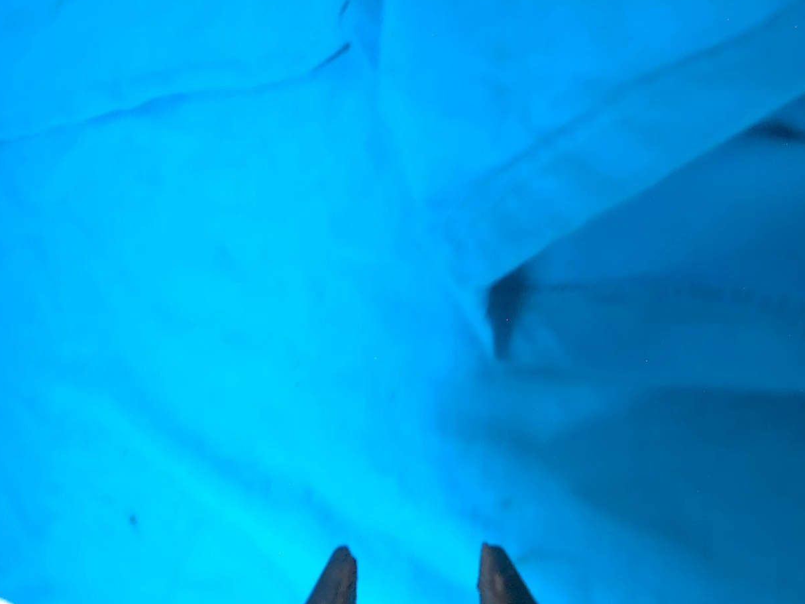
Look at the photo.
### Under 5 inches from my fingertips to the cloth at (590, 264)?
yep

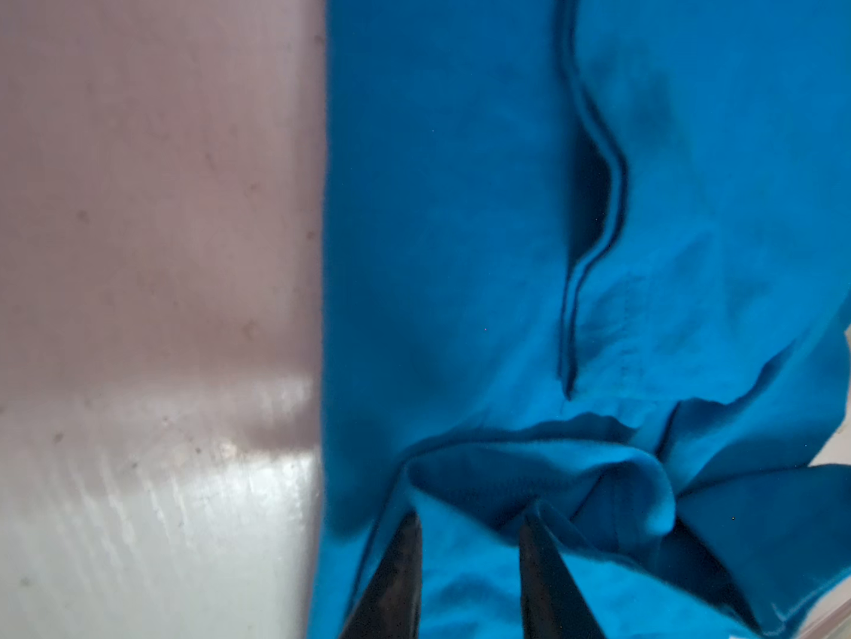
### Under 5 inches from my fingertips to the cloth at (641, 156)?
yep

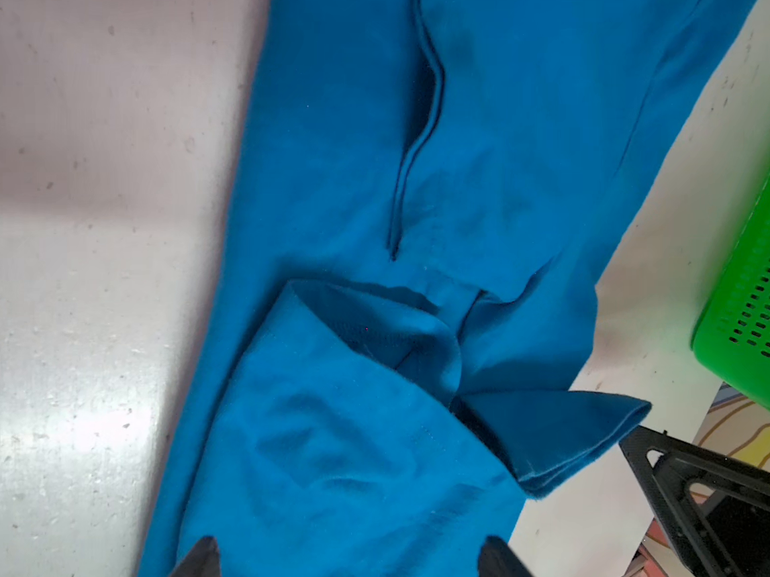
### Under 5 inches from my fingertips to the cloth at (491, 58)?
nope

